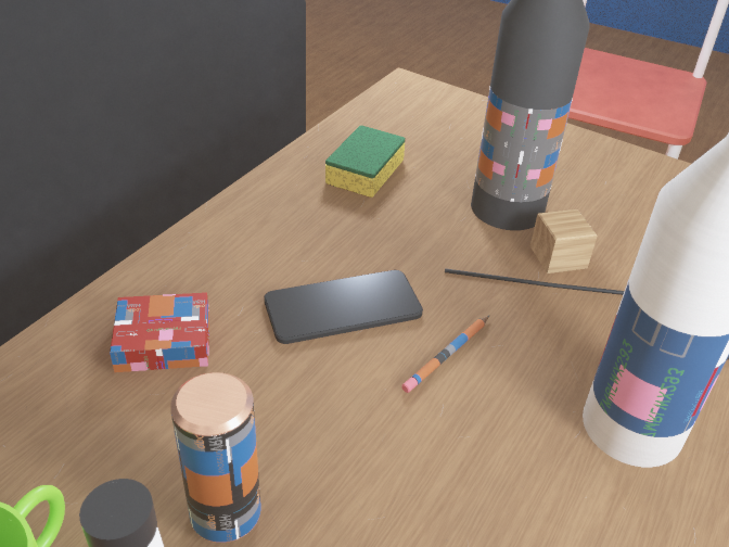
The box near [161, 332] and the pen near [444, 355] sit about 0.258 meters from each other.
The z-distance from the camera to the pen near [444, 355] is 0.725 meters.
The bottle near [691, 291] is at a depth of 0.527 meters.
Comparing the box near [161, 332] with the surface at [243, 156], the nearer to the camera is the box near [161, 332].
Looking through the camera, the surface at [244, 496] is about 0.553 meters away.
